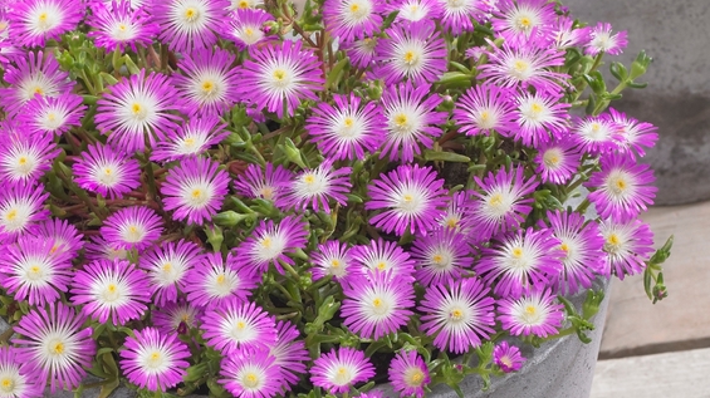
Prompt: Jaw opening for the magenta daisy-like flower at pixel (x=55, y=345), in millimetres? Answer in a sentence.
Response: The magenta daisy-like flower at pixel (x=55, y=345) is roughly 36 millimeters across.

Prompt: Guess how far the magenta daisy-like flower at pixel (x=55, y=345) is from the lens. [millimetres] Answer in a sentence.
Response: From where the picture was taken, the magenta daisy-like flower at pixel (x=55, y=345) is about 946 millimeters away.

